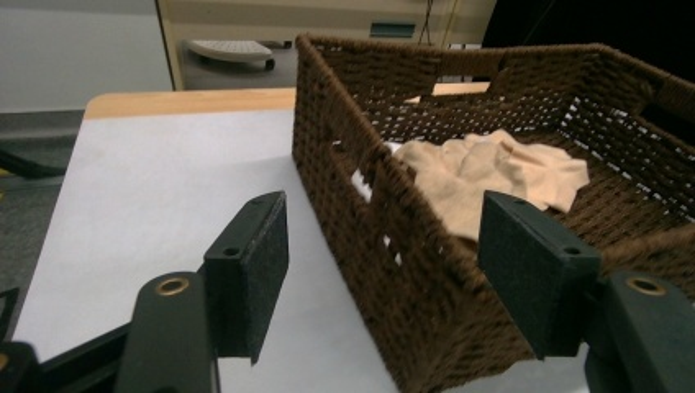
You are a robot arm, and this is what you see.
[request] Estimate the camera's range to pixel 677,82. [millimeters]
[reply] Pixel 677,82 sits about 365 mm away.
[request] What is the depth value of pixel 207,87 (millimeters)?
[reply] About 1653 mm.
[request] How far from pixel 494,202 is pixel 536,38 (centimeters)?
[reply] 162.8 cm
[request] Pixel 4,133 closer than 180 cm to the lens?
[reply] Yes
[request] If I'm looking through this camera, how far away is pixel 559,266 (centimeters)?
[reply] Close to 6.8 cm.
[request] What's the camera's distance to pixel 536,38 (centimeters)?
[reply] I'd estimate 140.9 cm.
